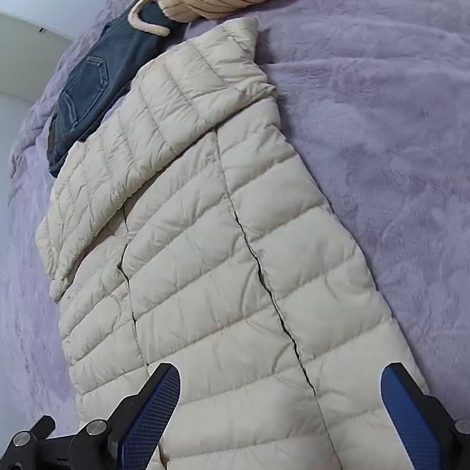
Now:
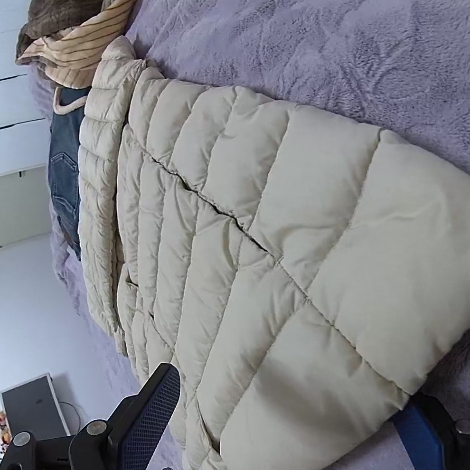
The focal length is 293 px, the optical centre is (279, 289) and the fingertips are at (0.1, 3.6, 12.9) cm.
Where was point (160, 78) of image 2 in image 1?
[279, 127]
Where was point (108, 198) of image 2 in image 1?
[144, 178]
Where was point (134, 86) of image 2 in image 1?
[248, 105]
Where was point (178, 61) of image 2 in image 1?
[304, 124]
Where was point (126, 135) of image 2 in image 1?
[209, 146]
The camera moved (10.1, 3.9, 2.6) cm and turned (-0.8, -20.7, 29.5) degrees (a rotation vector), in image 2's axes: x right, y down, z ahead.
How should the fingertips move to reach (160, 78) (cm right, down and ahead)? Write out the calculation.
Match in image 1: (279, 127)
Lens distortion: too large to triangulate
Depth ≈ 17.4 cm
Right of the camera ≈ -9.5 cm
Down from the camera ≈ -16.9 cm
Offset = (right, down, depth) − fingertips = (-9.5, -16.9, 17.4) − (0.1, 3.6, 12.9) = (-9.6, -20.5, 4.5) cm
Between the fingers? no
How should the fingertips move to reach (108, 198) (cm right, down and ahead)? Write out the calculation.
Match in image 1: (144, 178)
Lens distortion: too large to triangulate
Depth ≈ 25.2 cm
Right of the camera ≈ -17.5 cm
Down from the camera ≈ -9.3 cm
Offset = (right, down, depth) − fingertips = (-17.5, -9.3, 25.2) − (0.1, 3.6, 12.9) = (-17.6, -12.9, 12.3) cm
Between the fingers? no
